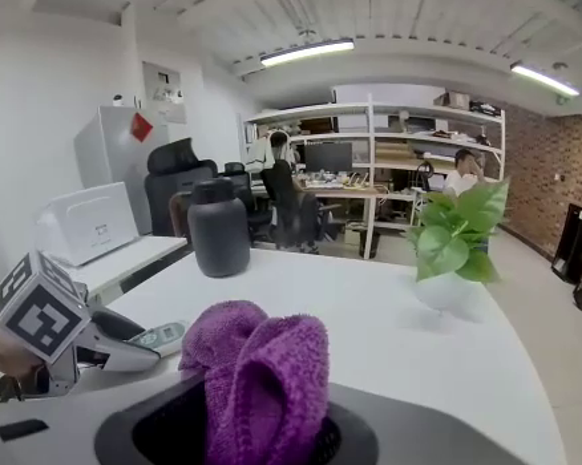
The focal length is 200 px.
**Depth to the spot at <193, 137>, please. Report lengths in centimeters.**
about 203.5 centimetres

**Find the depth of the spot at <255, 437>. Report lengths in centimeters.**
about 5.0 centimetres

**Please give distance of the spot at <255, 437> from the spot at <363, 327>. Report lengths in centimeters.**
about 28.1 centimetres

**More than 30 centimetres between the camera and the spot at <199, 273>?**
yes

